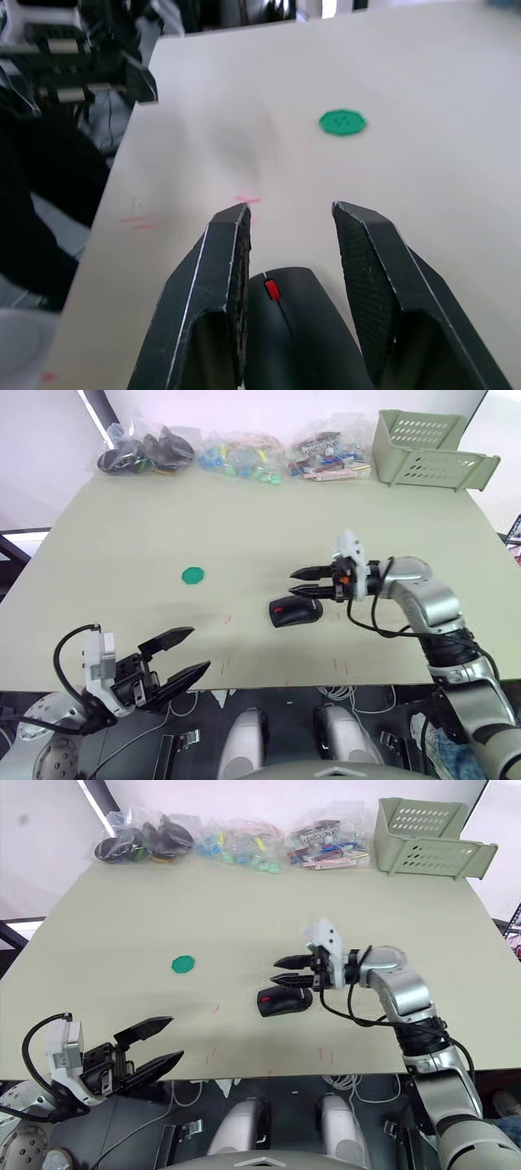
pixel (191, 269) depth (centimeters): 6.4
the mouse at pixel (293, 326) distance from lens (centimeters): 14.6
far object pixel (208, 236) vs pixel (20, 92): pixel (20, 92)
pixel (221, 243) observed depth (centimeters): 6.9
